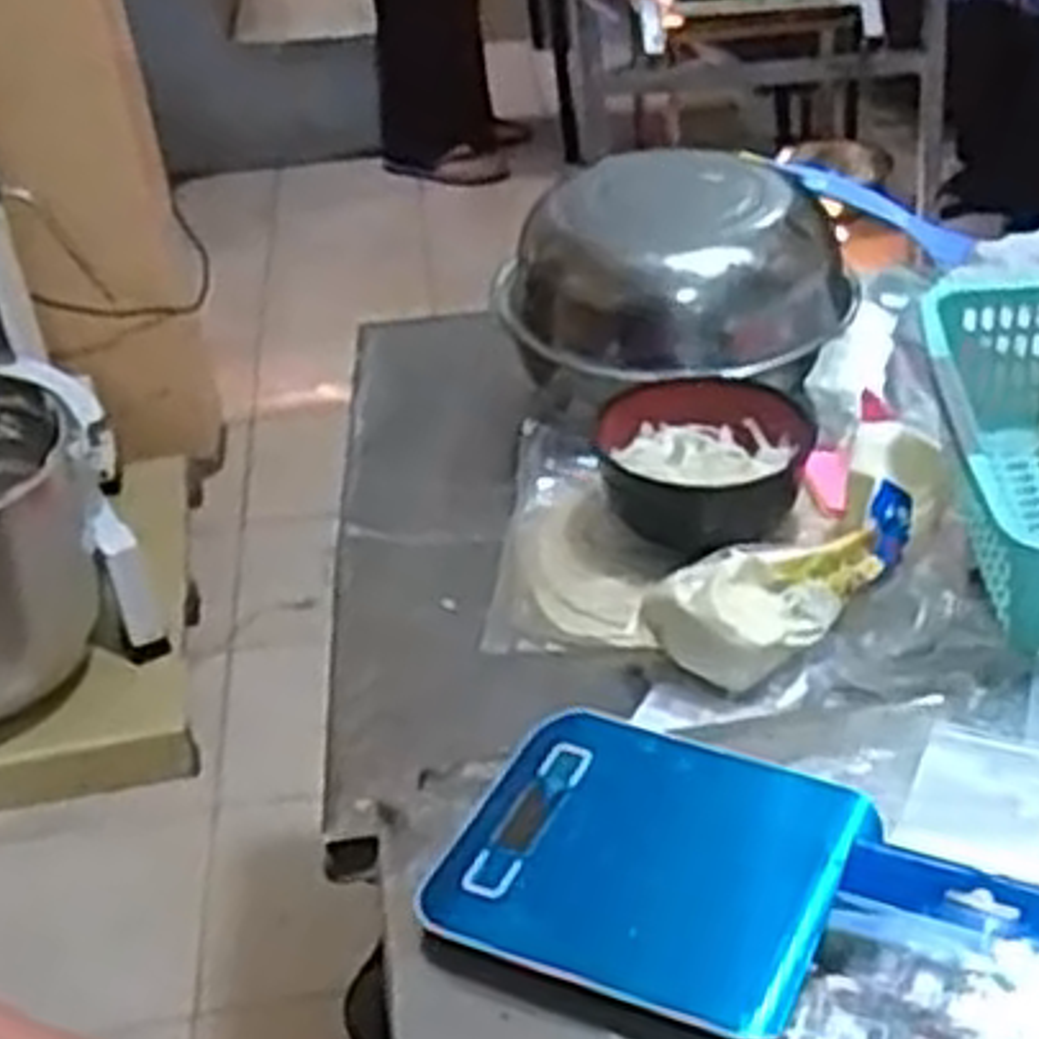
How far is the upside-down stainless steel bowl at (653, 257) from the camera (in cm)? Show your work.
Edges: (497, 292), (853, 289)
Actual size ≈ 25.7 cm
Size in pixels = sqrt((853 - 497)^2 + (292 - 289)^2) = 356 px
Focal length ≈ 1590 px
Distance = focal length * actual size / size in pixels = 1590 * 25.7 / 356 = 114.8 cm
